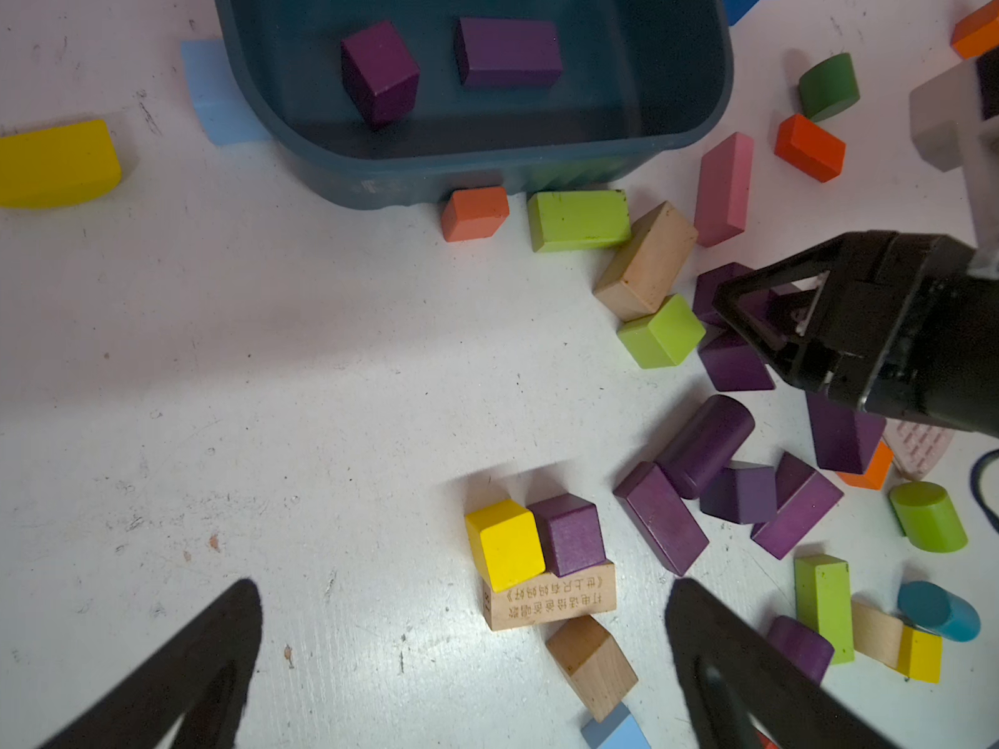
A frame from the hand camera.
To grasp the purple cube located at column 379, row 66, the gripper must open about 0.037 metres.
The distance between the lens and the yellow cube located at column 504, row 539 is 0.205 metres.
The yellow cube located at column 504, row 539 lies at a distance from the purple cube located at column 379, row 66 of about 0.224 metres.
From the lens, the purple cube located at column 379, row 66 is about 0.204 metres away.
